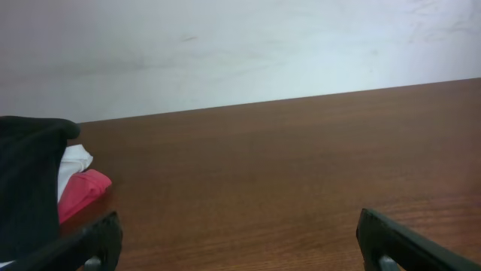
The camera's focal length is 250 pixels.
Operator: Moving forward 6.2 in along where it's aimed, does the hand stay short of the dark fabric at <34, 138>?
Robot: yes
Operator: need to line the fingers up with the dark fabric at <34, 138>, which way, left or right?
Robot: left
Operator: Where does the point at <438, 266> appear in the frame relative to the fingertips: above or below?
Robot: below
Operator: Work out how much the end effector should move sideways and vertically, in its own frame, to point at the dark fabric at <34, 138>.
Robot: left 11.1 in, down 3.0 in
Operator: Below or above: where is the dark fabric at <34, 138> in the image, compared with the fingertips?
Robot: above
